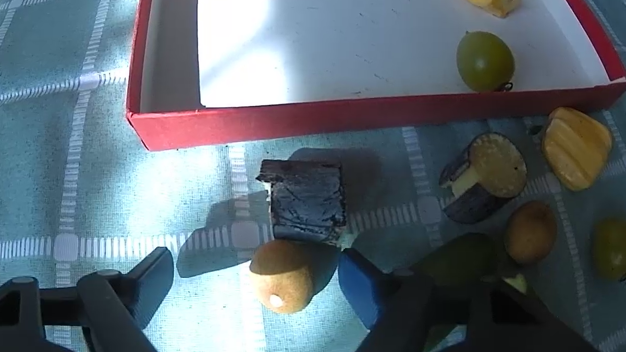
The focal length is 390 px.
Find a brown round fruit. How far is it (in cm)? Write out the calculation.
Position in the image: (282, 272)
Edges: (273, 240), (291, 313)
Apparent size = √((291 − 273)² + (313 − 240)²) = 75 px
Actual size ≈ 3.0 cm
Depth = focal length × actual size / apparent size = 390 × 3.0 / 75 = 15.6 cm
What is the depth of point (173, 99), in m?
0.204
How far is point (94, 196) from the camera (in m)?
0.185
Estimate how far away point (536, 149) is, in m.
0.185
